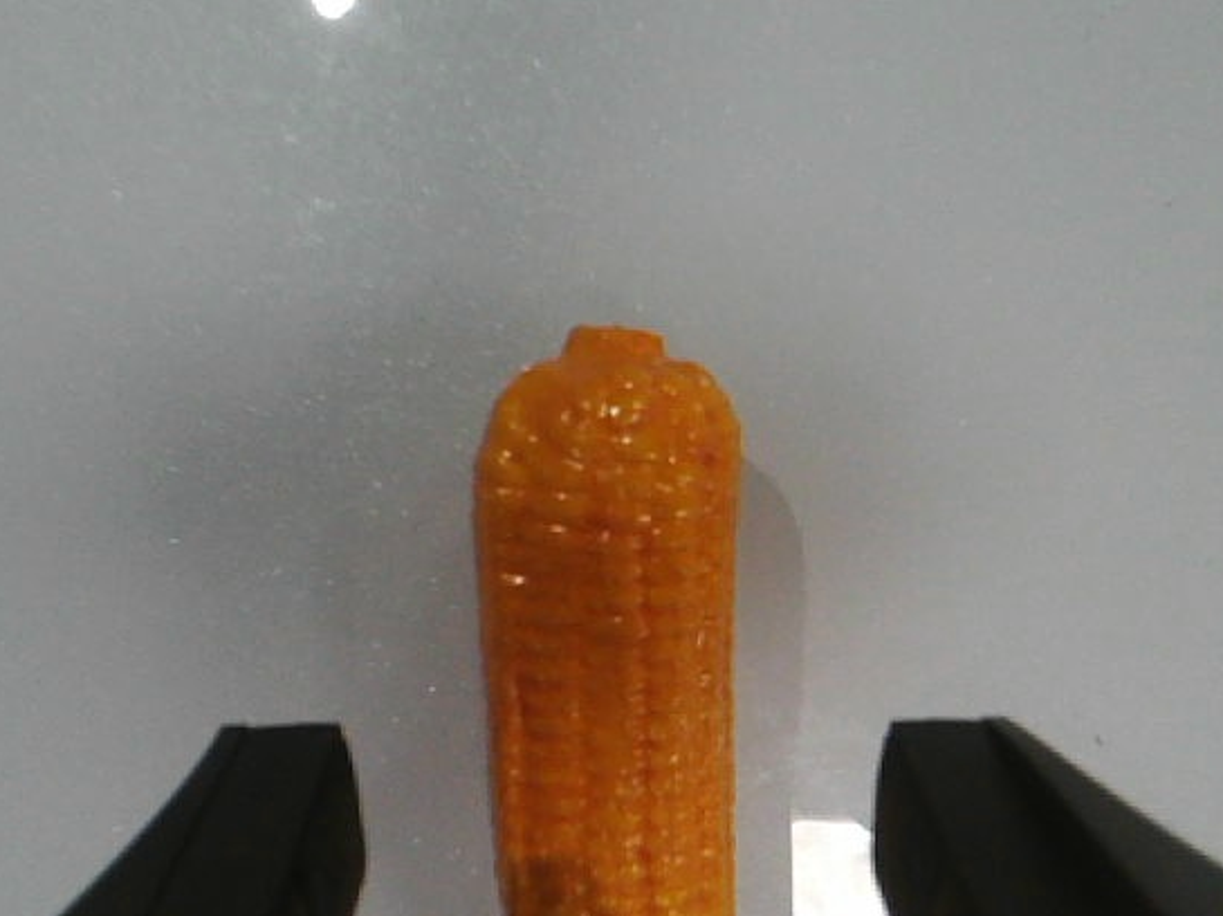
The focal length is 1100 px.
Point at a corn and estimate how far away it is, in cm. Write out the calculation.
Location: (609, 463)
Opposite edges: (490, 701), (730, 701)
Size in the image = 730 - 490 = 240 px
Physical size ≈ 3.8 cm
Depth = focal length × physical size / size in the image = 1100 × 3.8 / 240 = 17.4 cm
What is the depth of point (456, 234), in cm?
21.2
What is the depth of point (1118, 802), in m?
0.092
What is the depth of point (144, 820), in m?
0.216
